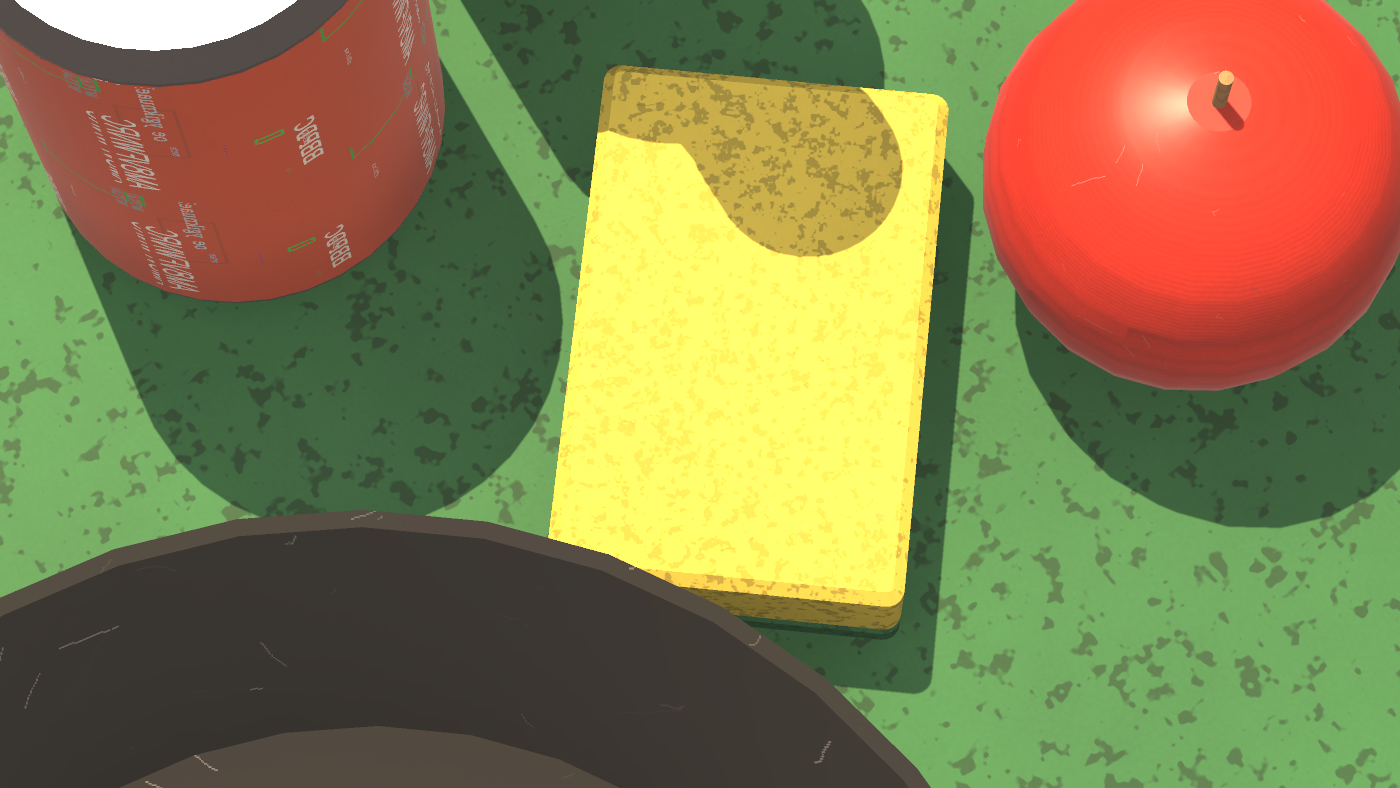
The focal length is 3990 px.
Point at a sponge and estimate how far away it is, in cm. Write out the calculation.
Location: (754, 342)
Endpoints: (722, 606), (771, 79)
Size in the image = sqrt((771 - 722)^2 + (606 - 79)^2) = 529 px
Physical size ≈ 9.5 cm
Depth = focal length * physical size / size in the image = 3990 * 9.5 / 529 = 71.7 cm
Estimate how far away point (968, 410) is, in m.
0.714
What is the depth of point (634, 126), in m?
0.704
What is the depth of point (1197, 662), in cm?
69.9
